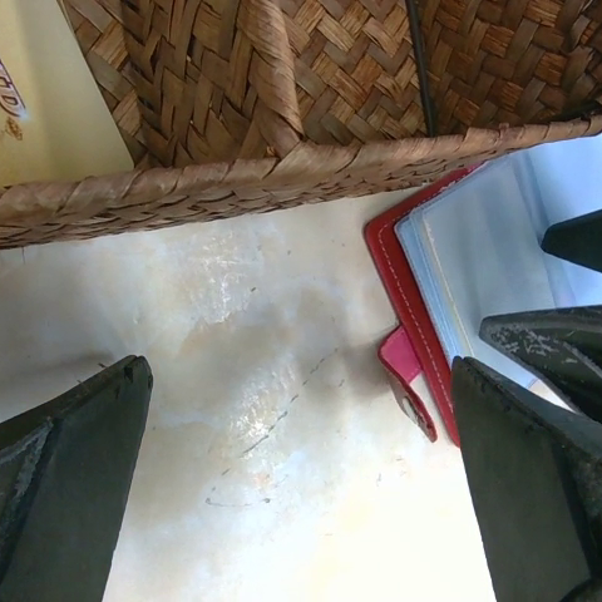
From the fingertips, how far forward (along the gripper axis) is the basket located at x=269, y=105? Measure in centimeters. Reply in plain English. Projected onto the approach axis, the distance from the fingertips to the basket comes to 0.8 cm.
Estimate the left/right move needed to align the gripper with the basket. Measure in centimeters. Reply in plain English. The left/right displacement of the basket relative to the tool tip is 0.5 cm left.
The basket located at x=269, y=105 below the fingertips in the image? No.
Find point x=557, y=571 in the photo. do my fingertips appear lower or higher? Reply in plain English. The fingertips are higher in the photo.
